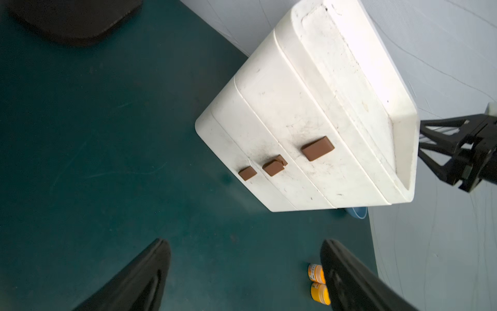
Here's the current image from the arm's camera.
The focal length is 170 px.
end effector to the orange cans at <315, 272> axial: 17.6 cm
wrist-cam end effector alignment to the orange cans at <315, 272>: 16.0 cm right; 32.4 cm down
